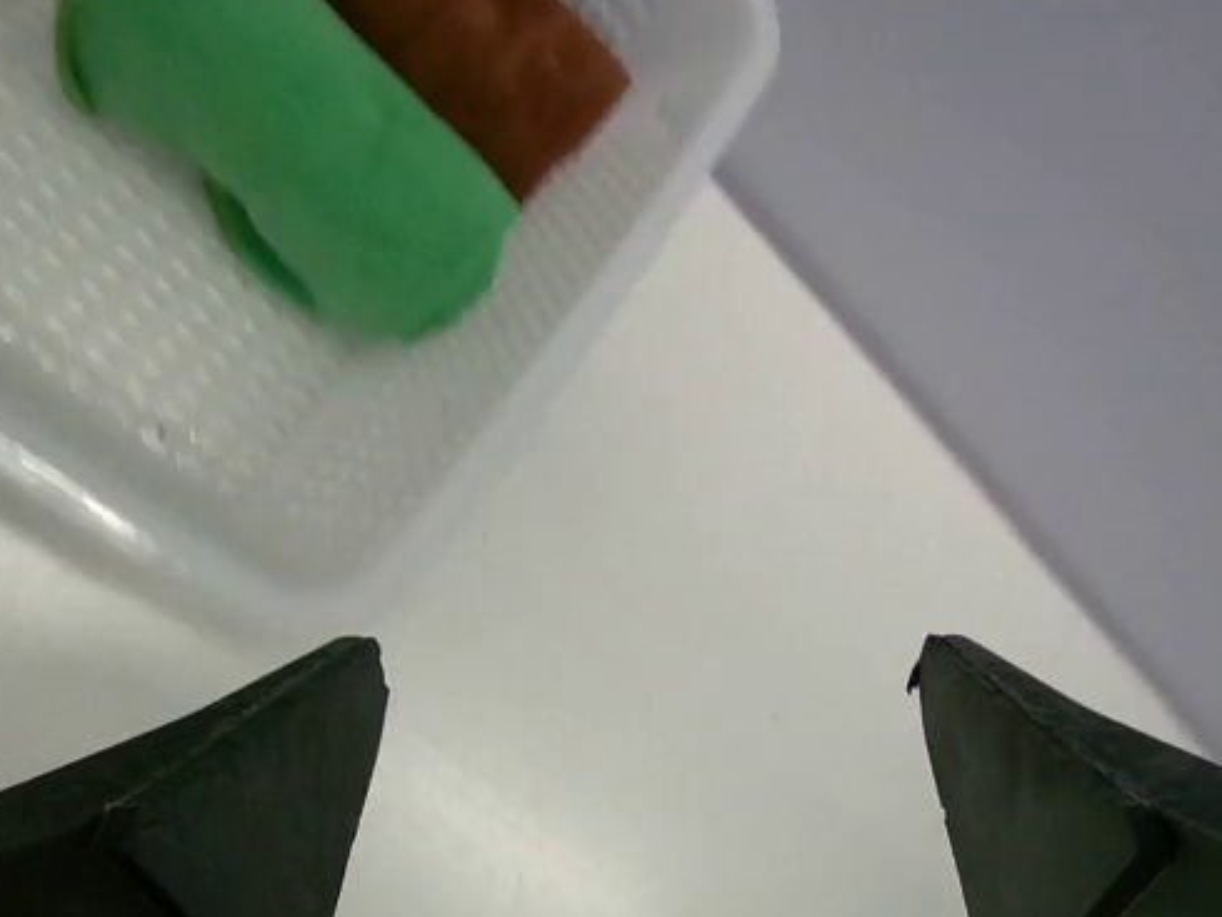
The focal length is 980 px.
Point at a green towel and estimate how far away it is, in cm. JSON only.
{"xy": [196, 38], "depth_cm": 31.6}
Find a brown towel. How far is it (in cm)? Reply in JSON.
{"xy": [458, 8], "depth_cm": 38.4}
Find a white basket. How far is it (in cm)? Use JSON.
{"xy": [86, 358], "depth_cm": 35.7}
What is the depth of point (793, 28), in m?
0.454
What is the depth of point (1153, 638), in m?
0.713
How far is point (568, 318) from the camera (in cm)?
36.1
